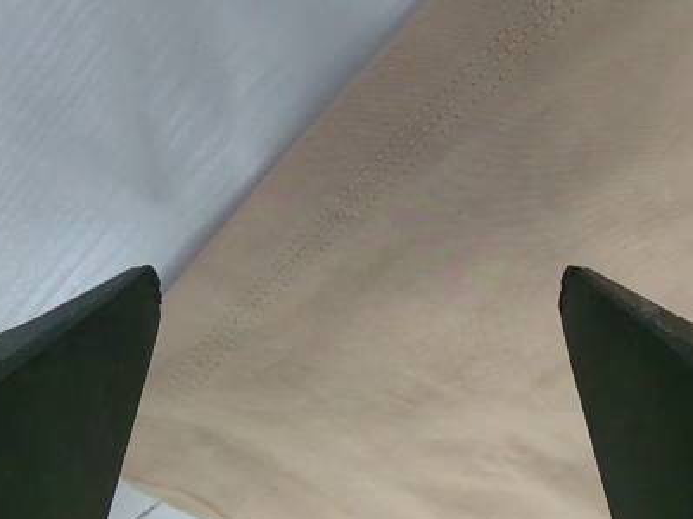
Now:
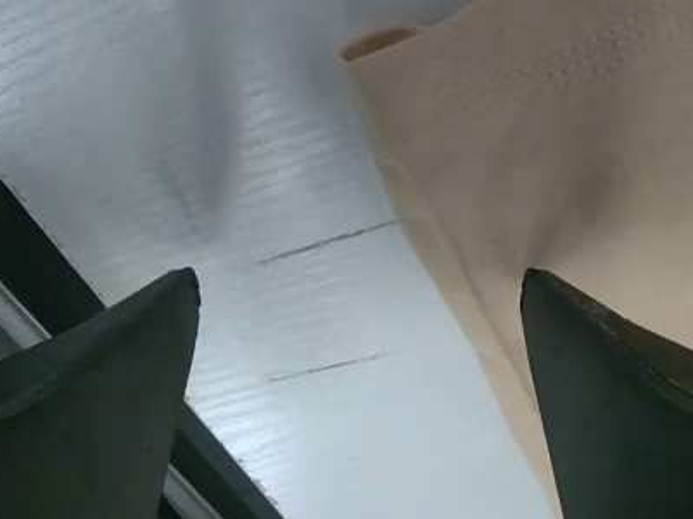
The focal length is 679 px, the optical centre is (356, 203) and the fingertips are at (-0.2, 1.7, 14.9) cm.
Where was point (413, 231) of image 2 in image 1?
[174, 502]
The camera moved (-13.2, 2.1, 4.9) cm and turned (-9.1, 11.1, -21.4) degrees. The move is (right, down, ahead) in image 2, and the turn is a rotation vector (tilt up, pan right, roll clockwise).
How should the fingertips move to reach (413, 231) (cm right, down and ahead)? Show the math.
Match in image 1: (174, 502)
Lens distortion: small
Corrected for the turn = (174, 502) rotated by (9.1, -11.1, 21.4) degrees = (-45, 290)
Shift in x = -45 − 413 = -458 px
Pixels from centre = -45 − 356 = -401 px
Depth = (focal length × move right − pixels from centre × move ahead) ÷ shift = (679 × (-13.2) − (-401) × 4.9) ÷ (-458) = (-8962.8 − (-1964.9)) ÷ (-458) = -6997.9 ÷ (-458) = 15.3 cm
Right of the camera = (x − centre x) × depth ÷ focal length = (413 − 356) × 15.3 ÷ 679 = 1.3 cm
Down from the camera = (y − centre y) × depth ÷ focal length = (231 − 203) × 15.3 ÷ 679 = 0.6 cm
From the fingertips = (right, down, depth) − fingertips = (1.3, 0.6, 15.3) − (-0.2, 1.7, 14.9) = (1.5, -1.1, 0.4) cm
Between the fingers? maybe
